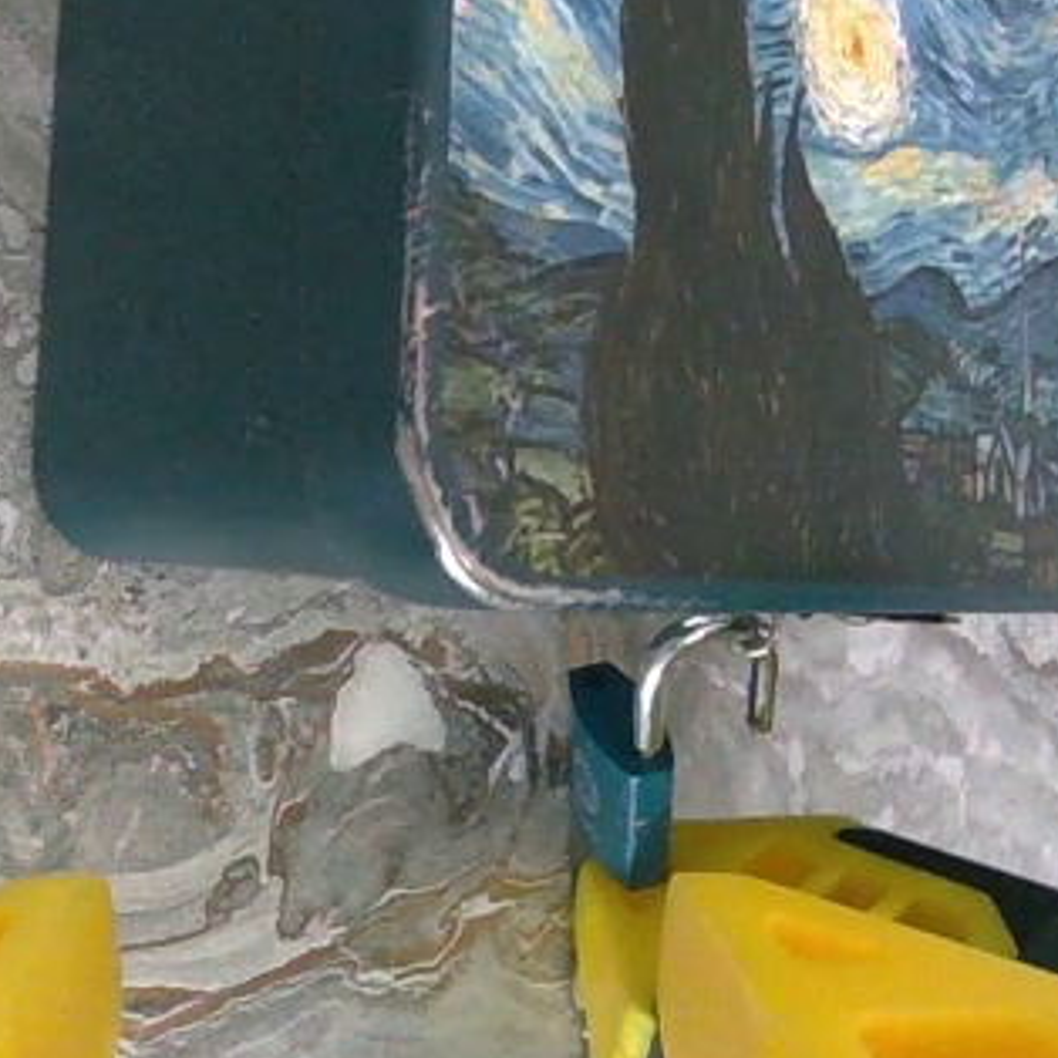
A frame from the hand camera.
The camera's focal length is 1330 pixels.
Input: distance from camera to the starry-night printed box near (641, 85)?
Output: Looks like 12 centimeters.
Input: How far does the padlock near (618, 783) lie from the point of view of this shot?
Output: The depth is 20 centimeters.
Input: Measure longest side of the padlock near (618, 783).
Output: Somewhere around 3 centimeters.
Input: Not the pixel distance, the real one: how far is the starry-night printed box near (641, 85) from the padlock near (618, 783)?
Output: Just about 11 centimeters.
